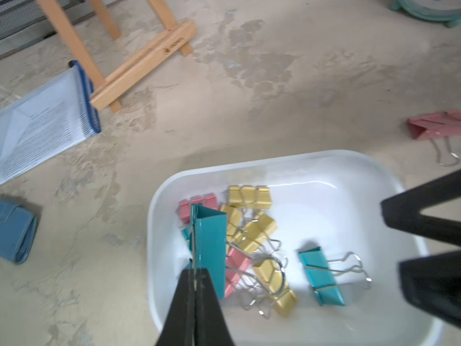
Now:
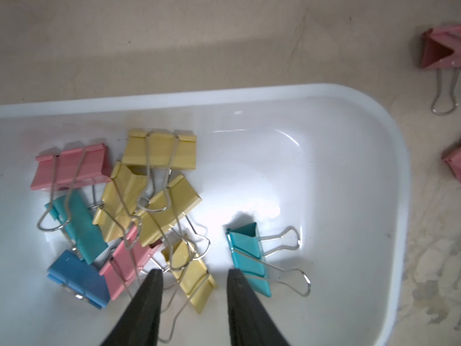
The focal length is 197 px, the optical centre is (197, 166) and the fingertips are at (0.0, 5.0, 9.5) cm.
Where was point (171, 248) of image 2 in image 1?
[259, 263]
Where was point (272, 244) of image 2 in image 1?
[338, 266]
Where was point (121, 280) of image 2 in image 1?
[227, 281]
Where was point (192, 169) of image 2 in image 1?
[269, 205]
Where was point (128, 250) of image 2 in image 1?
[231, 259]
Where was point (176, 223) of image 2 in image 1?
[262, 244]
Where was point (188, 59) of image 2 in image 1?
[259, 148]
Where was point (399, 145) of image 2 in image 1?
[394, 180]
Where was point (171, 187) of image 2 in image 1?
[257, 219]
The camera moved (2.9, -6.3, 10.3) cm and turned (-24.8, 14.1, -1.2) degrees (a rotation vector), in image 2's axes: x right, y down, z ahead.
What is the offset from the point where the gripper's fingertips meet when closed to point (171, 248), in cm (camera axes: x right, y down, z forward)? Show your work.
Match in image 1: (259, 263)
Lens distortion: small
Without the rotation = (259, 263) rotated by (24.8, -14.1, 1.2) degrees = (203, 169)
Disparity in y = 169 - 248 = -79 px
Pixels from centre = 169 - 166 = 3 px
Depth = (focal length * move down - pixels from centre * move ahead) / disparity = (197 * (-6.3) - 3 * 10.3) / (-79) = (-1241.1 - 30.9) / (-79) = -1272 / (-79) = 16.1 cm
Right of the camera ≈ -2.2 cm
Down from the camera ≈ 6.2 cm
From the fingertips = (right, down, depth) - fingertips = (-2.2, 6.2, 16.1) - (0.0, 5.0, 9.5) = (-2.2, 1.2, 6.6) cm
Would closing now pinch that exact spot? no
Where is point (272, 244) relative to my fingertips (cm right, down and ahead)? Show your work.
Match in image 1: (338, 266)
Lens distortion: small
Without the rotation = (338, 266) rotated by (24.8, -14.1, 1.2) degrees = (264, 169)
Disparity in y = 169 - 244 = -75 px
Pixels from centre = 169 - 166 = 3 px
Depth = (focal length * move down - pixels from centre * move ahead) / disparity = (197 * (-6.3) - 3 * 10.3) / (-75) = (-1241.1 - 30.9) / (-75) = -1272 / (-75) = 17.0 cm
Right of the camera ≈ 6.5 cm
Down from the camera ≈ 6.2 cm
From the fingertips = (right, down, depth) - fingertips = (6.5, 6.2, 17.0) - (0.0, 5.0, 9.5) = (6.5, 1.2, 7.5) cm
Would closing now pinch that exact spot? no
